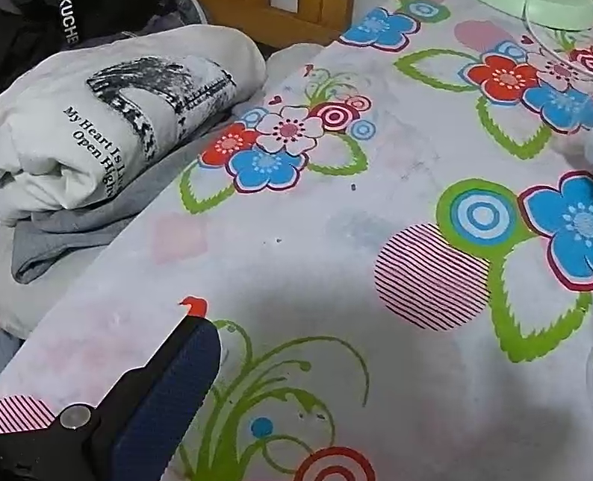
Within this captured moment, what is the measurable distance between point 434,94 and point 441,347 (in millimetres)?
189

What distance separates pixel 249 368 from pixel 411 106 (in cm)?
20.1

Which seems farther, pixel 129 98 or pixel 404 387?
pixel 129 98

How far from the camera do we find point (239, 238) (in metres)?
0.230

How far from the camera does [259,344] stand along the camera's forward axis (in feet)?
0.647

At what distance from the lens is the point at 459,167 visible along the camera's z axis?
25.8cm

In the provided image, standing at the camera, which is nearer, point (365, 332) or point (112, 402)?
point (112, 402)

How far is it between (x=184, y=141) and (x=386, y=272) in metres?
0.309

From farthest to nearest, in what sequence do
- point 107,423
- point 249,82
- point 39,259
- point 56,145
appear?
point 249,82 → point 39,259 → point 56,145 → point 107,423

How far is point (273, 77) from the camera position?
23.44 inches

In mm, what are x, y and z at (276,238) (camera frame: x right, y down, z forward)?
(-10, -1, 230)

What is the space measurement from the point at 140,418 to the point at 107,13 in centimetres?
78.3

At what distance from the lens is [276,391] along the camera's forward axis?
18.5 cm

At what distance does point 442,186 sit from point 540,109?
12.4cm

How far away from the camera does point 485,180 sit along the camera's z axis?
252mm

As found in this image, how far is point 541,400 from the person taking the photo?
173 millimetres

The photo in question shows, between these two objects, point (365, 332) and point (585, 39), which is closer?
point (365, 332)

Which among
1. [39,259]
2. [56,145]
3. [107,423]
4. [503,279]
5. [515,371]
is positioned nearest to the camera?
[107,423]

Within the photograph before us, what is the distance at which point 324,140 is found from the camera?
272 millimetres

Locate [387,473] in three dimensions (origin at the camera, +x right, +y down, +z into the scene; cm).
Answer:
(3.1, 9.2, 16.2)

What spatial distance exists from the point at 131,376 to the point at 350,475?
109 millimetres

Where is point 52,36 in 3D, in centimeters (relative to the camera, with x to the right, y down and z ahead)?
(-41.4, -30.2, 61.5)

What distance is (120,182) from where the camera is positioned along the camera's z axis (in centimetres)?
38.9
